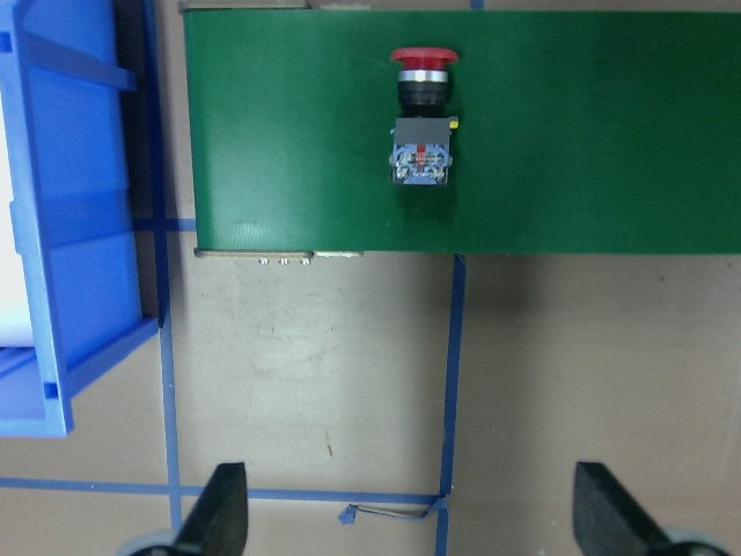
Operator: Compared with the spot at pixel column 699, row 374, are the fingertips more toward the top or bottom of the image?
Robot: Bottom.
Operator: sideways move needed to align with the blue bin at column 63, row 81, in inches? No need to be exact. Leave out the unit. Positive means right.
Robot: -8
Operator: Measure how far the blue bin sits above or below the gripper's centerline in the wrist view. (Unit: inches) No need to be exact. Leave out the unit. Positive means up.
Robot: 6
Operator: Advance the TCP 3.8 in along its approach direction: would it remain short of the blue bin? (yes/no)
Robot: Yes.
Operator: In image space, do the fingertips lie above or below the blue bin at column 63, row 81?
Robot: Below.
